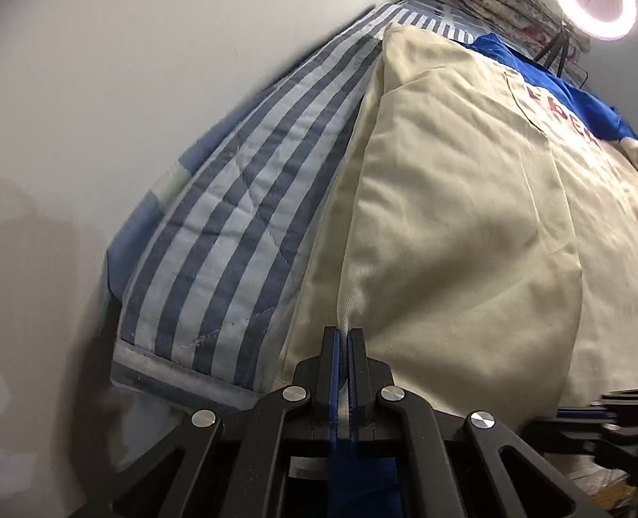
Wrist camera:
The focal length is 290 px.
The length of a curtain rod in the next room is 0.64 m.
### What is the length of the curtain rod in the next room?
The curtain rod is 0.64 m long.

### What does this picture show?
A black gripper is pinching cream-colored fabric that lies beside a blue-and-white striped padded cloth.

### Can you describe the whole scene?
A black gripper with round silver pivots reaches in from the bottom and holds a fold of cream fabric with red lettering near its upper right. A blue-and-white striped padded cloth lies to the left against a pale surface, and bright blue cloth shows behind the cream fabric. A glowing round light is in the top right corner.

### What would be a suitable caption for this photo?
A black gripper grasps cream fabric next to striped bedding.

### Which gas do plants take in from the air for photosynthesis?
Plants take in carbon dioxide for photosynthesis.

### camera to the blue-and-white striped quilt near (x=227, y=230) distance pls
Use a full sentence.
The distance between the lens and the blue-and-white striped quilt near (x=227, y=230) is 162 millimetres.

